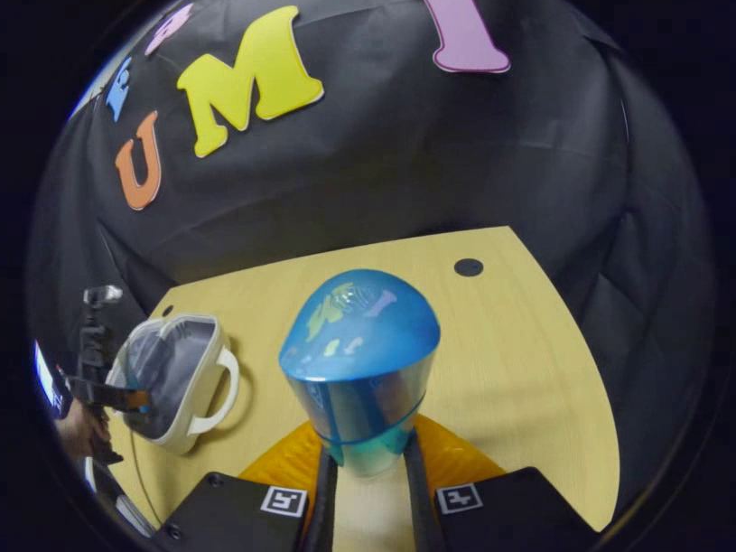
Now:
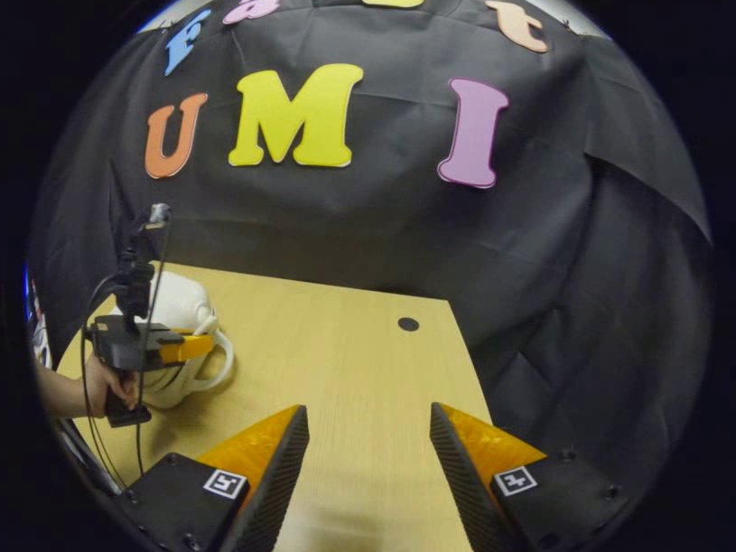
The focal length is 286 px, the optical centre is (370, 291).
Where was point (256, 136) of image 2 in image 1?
[213, 117]
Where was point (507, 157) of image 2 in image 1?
[509, 38]
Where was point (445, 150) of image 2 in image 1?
[433, 39]
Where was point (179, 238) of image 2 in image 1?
[181, 255]
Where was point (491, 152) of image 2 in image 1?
[488, 32]
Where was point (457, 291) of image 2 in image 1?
[517, 211]
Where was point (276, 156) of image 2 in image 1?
[240, 124]
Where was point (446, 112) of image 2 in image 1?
[412, 4]
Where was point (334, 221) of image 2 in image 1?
[335, 166]
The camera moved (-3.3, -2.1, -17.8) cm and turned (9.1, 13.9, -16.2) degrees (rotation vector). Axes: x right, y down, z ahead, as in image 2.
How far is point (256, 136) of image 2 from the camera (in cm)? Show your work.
Same point in image 1: (213, 117)
Lens distortion: too large to triangulate
Depth ≈ 60.2 cm
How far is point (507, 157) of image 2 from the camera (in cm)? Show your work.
Same point in image 1: (509, 38)
Lens distortion: too large to triangulate
Depth ≈ 60.8 cm
